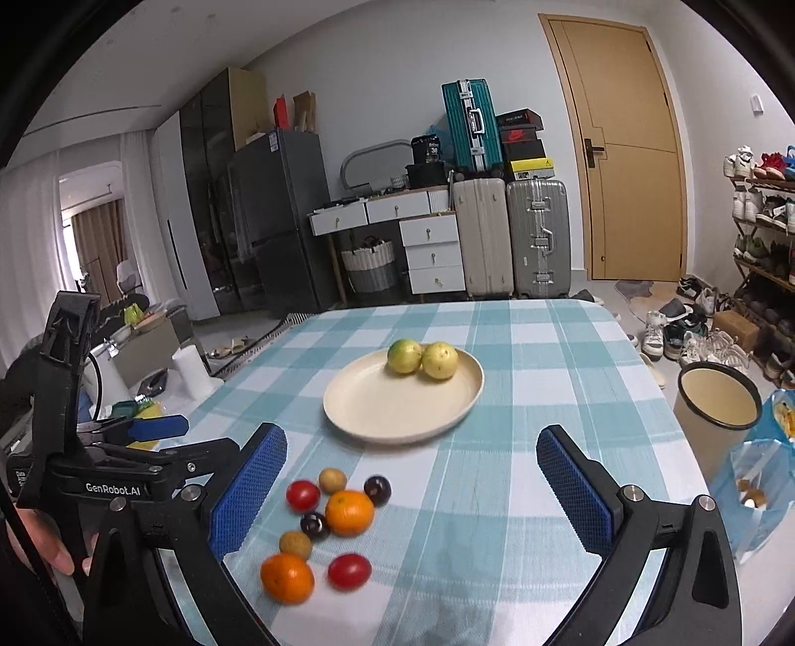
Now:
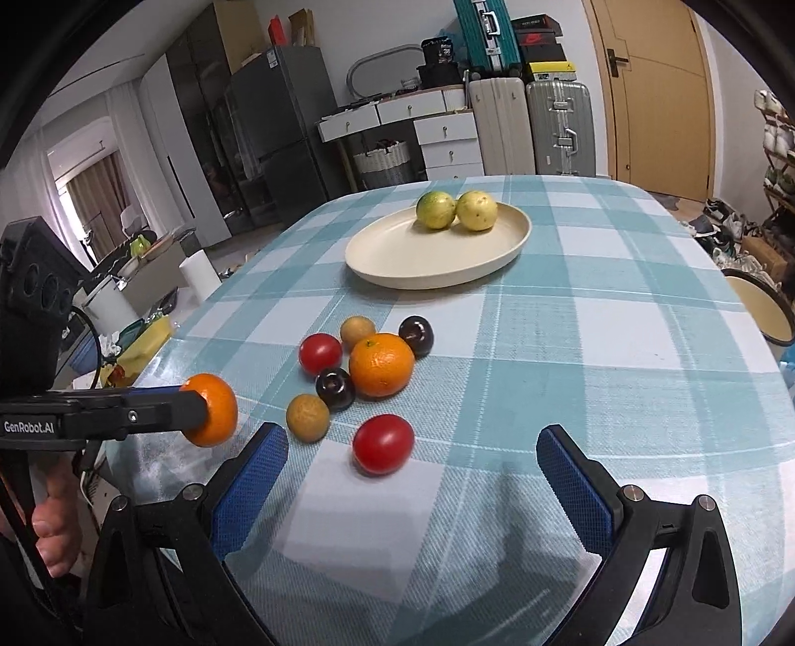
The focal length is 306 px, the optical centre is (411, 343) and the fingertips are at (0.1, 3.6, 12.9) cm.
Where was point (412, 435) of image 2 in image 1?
[370, 567]
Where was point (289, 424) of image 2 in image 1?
[282, 551]
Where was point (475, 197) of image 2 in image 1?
[438, 351]
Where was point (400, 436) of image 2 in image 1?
[362, 568]
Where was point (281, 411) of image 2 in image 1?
[274, 536]
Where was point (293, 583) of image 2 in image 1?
out of view
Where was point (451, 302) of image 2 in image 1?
[409, 456]
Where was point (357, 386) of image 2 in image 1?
[331, 526]
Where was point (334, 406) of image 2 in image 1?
[314, 539]
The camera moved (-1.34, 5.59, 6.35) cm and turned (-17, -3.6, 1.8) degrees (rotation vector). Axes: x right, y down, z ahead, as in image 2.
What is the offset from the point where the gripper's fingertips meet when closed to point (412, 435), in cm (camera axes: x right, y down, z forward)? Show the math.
Match in image 1: (370, 567)
Lens distortion: too large to triangulate
Estimated depth ~ 15.0 cm
Right of the camera = (x - centre x) * depth / focal length = (412 - 411) * 15.0 / 306 = 0.0 cm
Down from the camera = (y - centre y) * depth / focal length = (435 - 343) * 15.0 / 306 = 4.5 cm
From the fingertips = (right, down, depth) - fingertips = (0.0, 4.5, 15.0) - (0.1, 3.6, 12.9) = (-0.1, 0.9, 2.1) cm
If I closed now, would that point be between the fingertips? no
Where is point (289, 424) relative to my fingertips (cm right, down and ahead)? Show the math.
Match in image 1: (282, 551)
Lens distortion: too large to triangulate
Estimated depth ~ 16.7 cm
Right of the camera ~ -7.2 cm
Down from the camera ~ 4.8 cm
From the fingertips = (right, down, depth) - fingertips = (-7.2, 4.8, 16.7) - (0.1, 3.6, 12.9) = (-7.3, 1.2, 3.8) cm
If I closed now, would that point be between the fingertips? no
